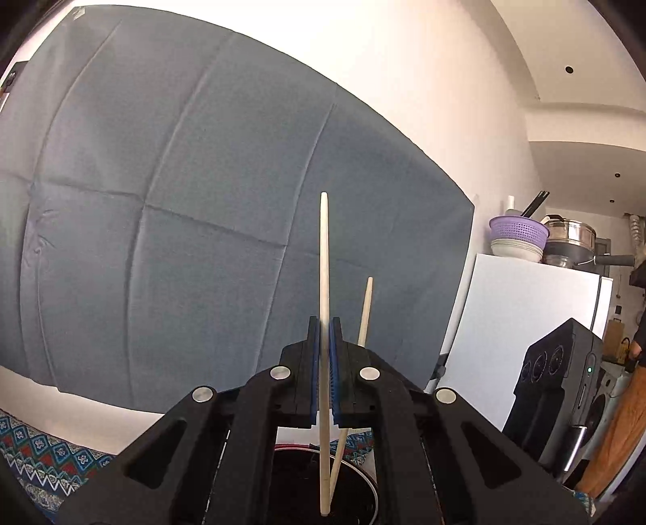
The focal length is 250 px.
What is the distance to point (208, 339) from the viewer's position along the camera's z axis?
311mm

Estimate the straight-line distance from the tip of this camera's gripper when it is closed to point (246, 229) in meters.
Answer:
0.23

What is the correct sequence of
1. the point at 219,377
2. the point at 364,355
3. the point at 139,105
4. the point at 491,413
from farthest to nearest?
the point at 491,413, the point at 219,377, the point at 139,105, the point at 364,355

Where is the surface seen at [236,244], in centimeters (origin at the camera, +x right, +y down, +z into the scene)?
(-11.3, -2.5, 31.7)

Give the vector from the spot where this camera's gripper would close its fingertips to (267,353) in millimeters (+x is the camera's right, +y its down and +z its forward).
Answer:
(-85, 105, 234)

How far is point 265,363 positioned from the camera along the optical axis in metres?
0.36

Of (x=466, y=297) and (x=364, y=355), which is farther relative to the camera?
(x=466, y=297)

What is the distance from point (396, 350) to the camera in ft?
1.81

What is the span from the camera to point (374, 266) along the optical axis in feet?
1.52

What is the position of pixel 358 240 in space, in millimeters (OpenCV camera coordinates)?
(64, -40, 433)

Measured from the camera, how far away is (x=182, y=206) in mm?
269

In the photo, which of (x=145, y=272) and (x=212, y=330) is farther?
(x=212, y=330)

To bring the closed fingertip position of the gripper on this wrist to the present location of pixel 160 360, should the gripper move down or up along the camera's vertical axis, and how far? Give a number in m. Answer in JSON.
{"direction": "down", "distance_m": 0.100}

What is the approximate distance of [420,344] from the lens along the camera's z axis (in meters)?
0.61

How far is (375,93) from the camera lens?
1.335 ft

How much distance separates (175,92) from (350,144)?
29.5 centimetres

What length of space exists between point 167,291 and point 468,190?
2.634 feet

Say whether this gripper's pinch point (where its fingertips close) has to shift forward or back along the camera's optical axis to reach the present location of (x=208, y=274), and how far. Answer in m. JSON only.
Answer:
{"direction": "forward", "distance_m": 0.170}

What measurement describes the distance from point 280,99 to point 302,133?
0.215 ft

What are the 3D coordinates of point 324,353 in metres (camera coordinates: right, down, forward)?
(0.001, 0.042, 0.111)

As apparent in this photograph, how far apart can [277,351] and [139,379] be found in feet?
0.75

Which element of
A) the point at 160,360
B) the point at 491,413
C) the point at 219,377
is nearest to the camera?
the point at 160,360

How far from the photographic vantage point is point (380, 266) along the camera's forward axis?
1.553ft

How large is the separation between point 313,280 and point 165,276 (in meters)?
0.22

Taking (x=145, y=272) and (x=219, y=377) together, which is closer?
(x=145, y=272)

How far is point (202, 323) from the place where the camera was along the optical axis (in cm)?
30.4

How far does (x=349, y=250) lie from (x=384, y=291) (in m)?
0.13
